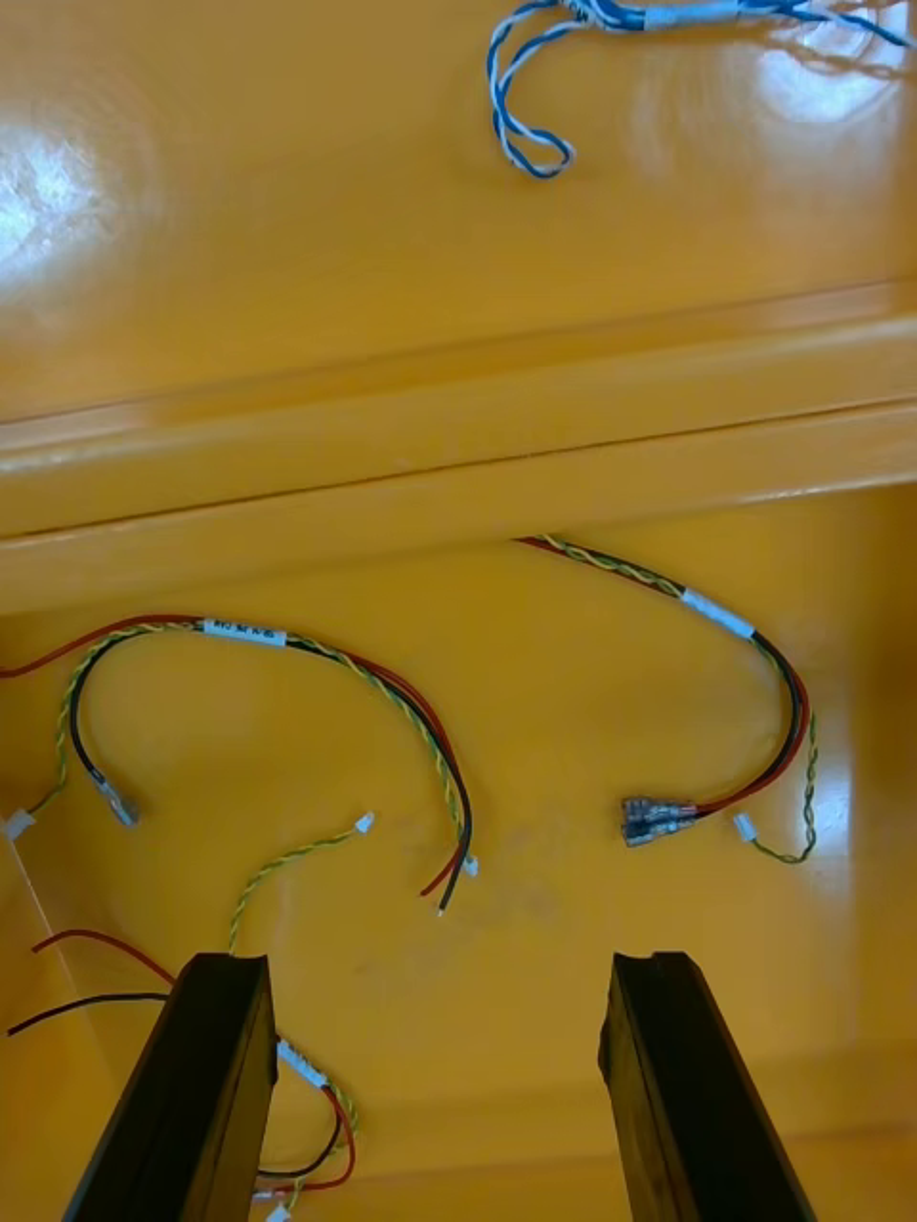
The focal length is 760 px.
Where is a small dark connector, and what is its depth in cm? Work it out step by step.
Position in the image: (640, 821)
Endpoints: (623, 823), (693, 813)
Size in pixels = √((693 − 623)² + (823 − 813)²) = 71 px
Real size ≈ 2.2 cm
Depth = focal length × real size / size in pixels = 760 × 2.2 / 71 = 23.5 cm
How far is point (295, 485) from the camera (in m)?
0.14
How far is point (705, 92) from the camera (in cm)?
17.1
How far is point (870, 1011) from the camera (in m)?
0.27
